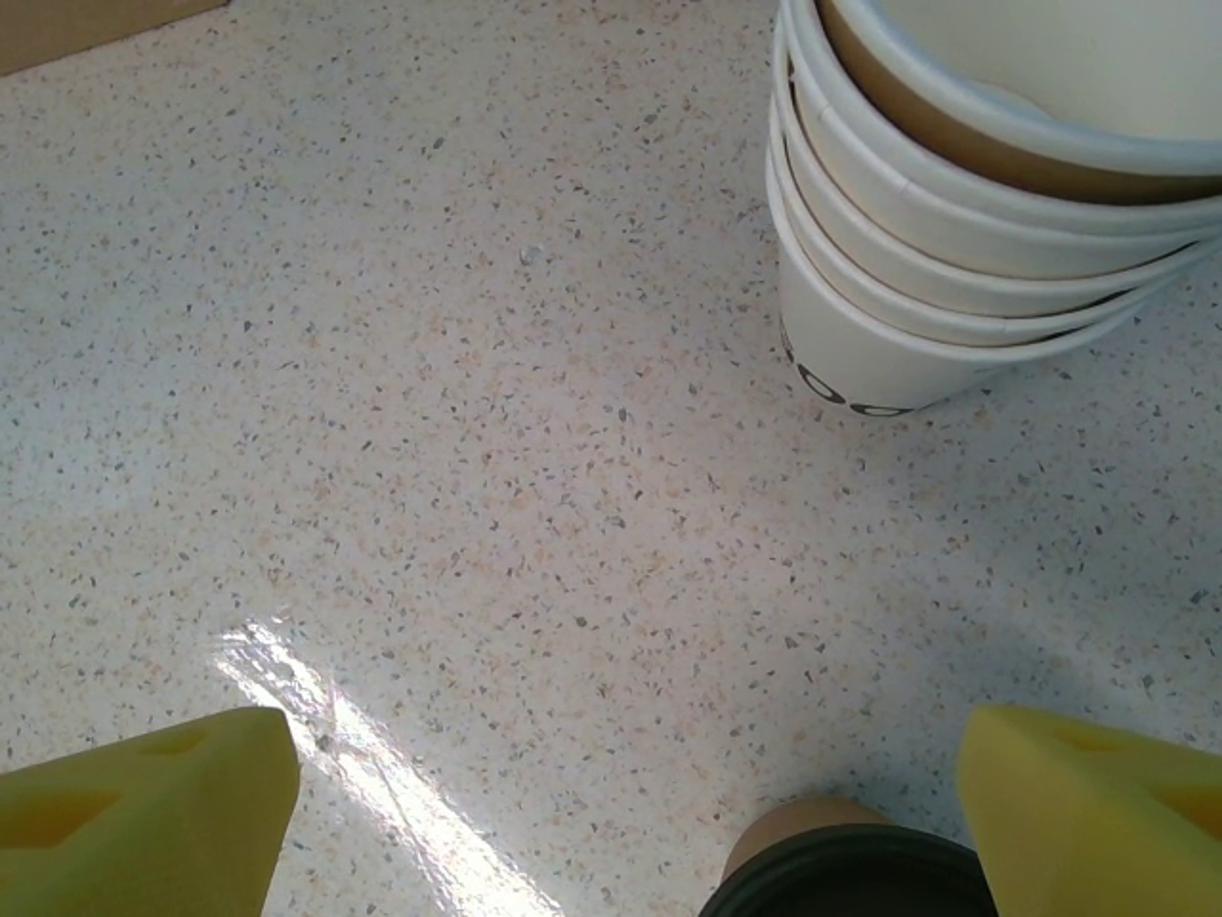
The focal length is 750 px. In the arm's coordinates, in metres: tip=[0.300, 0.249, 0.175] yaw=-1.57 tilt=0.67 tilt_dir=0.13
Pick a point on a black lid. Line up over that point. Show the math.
Black lid: at (854, 870)
Where the gripper would land: (675, 667)
Error right in the image ~ 0.038 m
Error up in the image ~ -0.035 m
Image right, in the arm's axes = (cos(yaw), sin(yaw)) = (cos(-1.57), sin(-1.57)) = (0.001, -1.000)
Image up, in the arm's axes = (-sin(yaw), cos(yaw)) = (1.000, 0.001)
Move = error right * image right + error up * image up = 0.038 * (0.001, -1.000) + (-0.035) * (1.000, 0.001) = (-0.035, -0.038) m
Goal = tip + move = (0.300, 0.249) + (-0.035, -0.038) = (0.265, 0.211) m
Distance to move = sqrt((-0.035)**2 + (-0.038)**2) = 0.052 m
Lined up before moving (within 0.02 m)? 0.052 >= 0.02, so no
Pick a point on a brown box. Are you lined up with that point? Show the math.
Brown box: at (41, 29)
Where the gripper would land: (675, 667)
Error right in the image ~ -0.259 m
Error up in the image ~ 0.261 m
Image right, in the arm's axes = (cos(yaw), sin(yaw)) = (cos(-1.57), sin(-1.57)) = (0.001, -1.000)
Image up, in the arm's axes = (-sin(yaw), cos(yaw)) = (1.000, 0.001)
Move = error right * image right + error up * image up = -0.259 * (0.001, -1.000) + 0.261 * (1.000, 0.001) = (0.261, 0.259) m
Goal = tip + move = (0.300, 0.249) + (0.261, 0.259) = (0.561, 0.508) m
Distance to move = sqrt(0.261**2 + 0.259**2) = 0.368 m
Lined up (within 0.02 m)? 0.368 >= 0.02, so no
